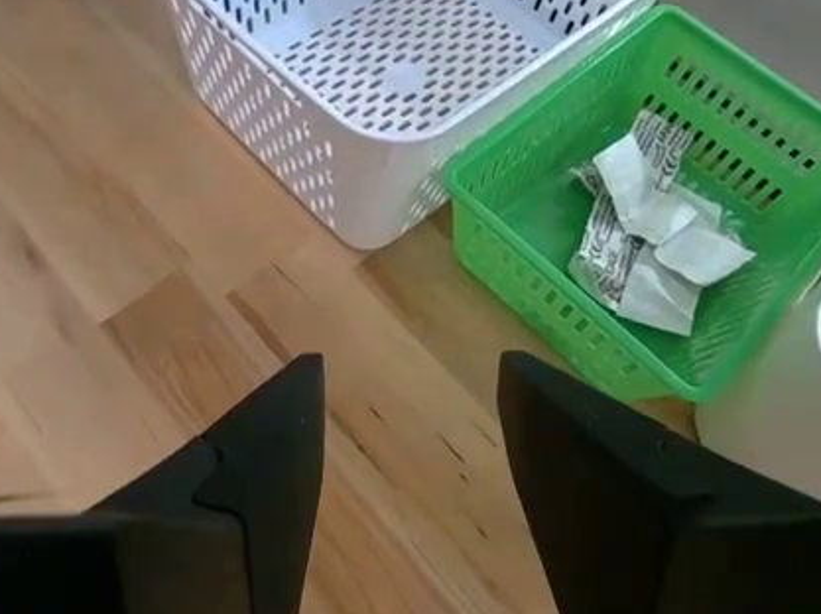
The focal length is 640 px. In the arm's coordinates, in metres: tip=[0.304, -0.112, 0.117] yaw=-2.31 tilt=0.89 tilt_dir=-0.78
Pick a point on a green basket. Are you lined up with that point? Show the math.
Green basket: pixel (784, 164)
Where the gripper would land if it went straight down: (372, 506)
Error right in the image ≈ 0.180 m
Error up in the image ≈ 0.137 m
Image right, in the arm's axes = (cos(yaw), sin(yaw)) = (cos(-2.31), sin(-2.31)) = (-0.674, -0.739)
Image up, in the arm's axes = (-sin(yaw), cos(yaw)) = (0.739, -0.674)
Move = error right * image right + error up * image up = 0.180 * (-0.674, -0.739) + 0.137 * (0.739, -0.674) = (-0.020, -0.225) m
Goal = tip + move = (0.304, -0.112) + (-0.020, -0.225) = (0.284, -0.337) m
Length of the move = sqrt((-0.020)^2 + (-0.225)^2) = 0.226 m
Lined up (within 0.02 m)? 0.226 >= 0.02, so no
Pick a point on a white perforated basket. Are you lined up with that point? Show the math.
White perforated basket: pixel (380, 26)
Where the gripper would land if it went straight down: (372, 506)
Error right in the image ≈ 0.007 m
Error up in the image ≈ 0.236 m
Image right, in the arm's axes = (cos(yaw), sin(yaw)) = (cos(-2.31), sin(-2.31)) = (-0.674, -0.739)
Image up, in the arm's axes = (-sin(yaw), cos(yaw)) = (0.739, -0.674)
Move = error right * image right + error up * image up = 0.007 * (-0.674, -0.739) + 0.236 * (0.739, -0.674) = (0.170, -0.164) m
Goal = tip + move = (0.304, -0.112) + (0.170, -0.164) = (0.474, -0.276) m
Length of the move = sqrt(0.170^2 + (-0.164)^2) = 0.236 m
Lined up (within 0.02 m)? 0.236 >= 0.02, so no
